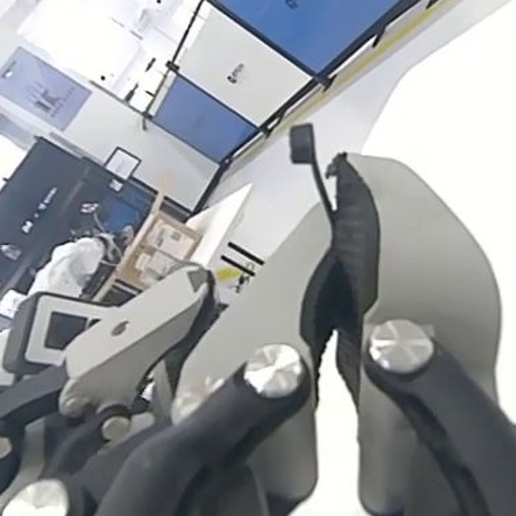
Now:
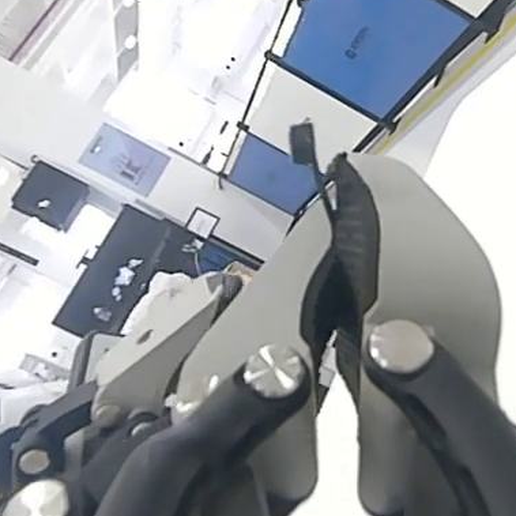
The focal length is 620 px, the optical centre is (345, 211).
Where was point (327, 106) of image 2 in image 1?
[263, 55]
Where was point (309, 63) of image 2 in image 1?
[247, 7]
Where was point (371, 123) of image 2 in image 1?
[306, 77]
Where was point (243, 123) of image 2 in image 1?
[172, 62]
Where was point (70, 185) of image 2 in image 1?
out of view
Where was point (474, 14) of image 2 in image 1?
out of view
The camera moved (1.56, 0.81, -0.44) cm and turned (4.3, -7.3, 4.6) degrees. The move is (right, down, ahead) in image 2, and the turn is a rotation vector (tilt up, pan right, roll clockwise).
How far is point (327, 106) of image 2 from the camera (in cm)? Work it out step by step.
Same point in image 1: (263, 55)
Lens distortion: small
Corrected for the turn = (263, 55) rotated by (-4.3, 7.3, -4.6) degrees = (333, 109)
Shift in x = 333 - 327 = 6 px, too small to triangulate
Estimated depth ≈ 431.7 cm
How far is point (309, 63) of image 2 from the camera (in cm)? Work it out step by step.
Same point in image 1: (247, 7)
Lens distortion: small
Corrected for the turn = (247, 7) rotated by (-4.3, 7.3, -4.6) degrees = (314, 65)
Shift in x = 314 - 309 = 5 px, too small to triangulate
Estimated depth ≈ 402.6 cm
